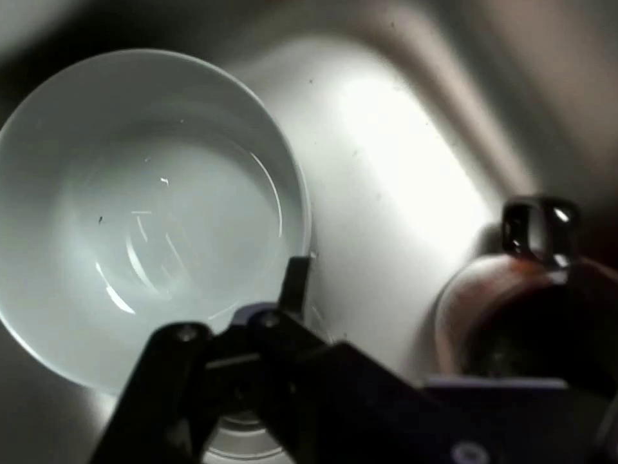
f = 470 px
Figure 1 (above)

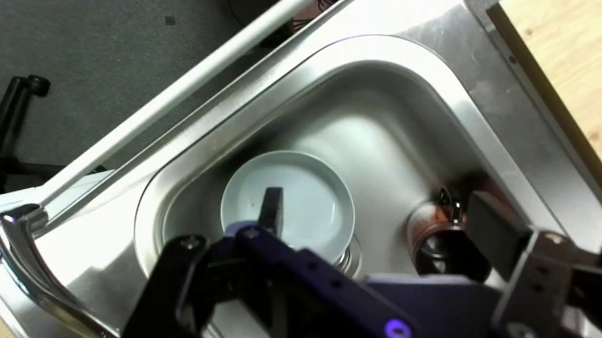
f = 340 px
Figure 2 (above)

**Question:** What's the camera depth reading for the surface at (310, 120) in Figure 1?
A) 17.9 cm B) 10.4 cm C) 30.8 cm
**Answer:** C

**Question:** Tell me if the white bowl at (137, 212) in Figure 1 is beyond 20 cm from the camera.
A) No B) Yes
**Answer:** B

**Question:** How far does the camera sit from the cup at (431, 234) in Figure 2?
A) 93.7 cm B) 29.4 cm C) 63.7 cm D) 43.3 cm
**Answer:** D

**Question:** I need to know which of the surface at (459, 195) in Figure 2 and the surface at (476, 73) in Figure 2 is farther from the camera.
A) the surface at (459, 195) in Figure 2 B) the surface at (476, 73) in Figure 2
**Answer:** A

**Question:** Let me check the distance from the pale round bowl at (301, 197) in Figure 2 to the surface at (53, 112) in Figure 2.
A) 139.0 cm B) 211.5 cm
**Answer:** A

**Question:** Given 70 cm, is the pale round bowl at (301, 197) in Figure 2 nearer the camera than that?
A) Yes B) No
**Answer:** A

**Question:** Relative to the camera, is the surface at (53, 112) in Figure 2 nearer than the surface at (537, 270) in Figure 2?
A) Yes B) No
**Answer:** B

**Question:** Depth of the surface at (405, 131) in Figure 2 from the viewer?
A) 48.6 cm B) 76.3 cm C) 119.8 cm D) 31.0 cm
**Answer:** A

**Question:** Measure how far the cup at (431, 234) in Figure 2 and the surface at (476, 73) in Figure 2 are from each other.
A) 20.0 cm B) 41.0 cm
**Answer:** A

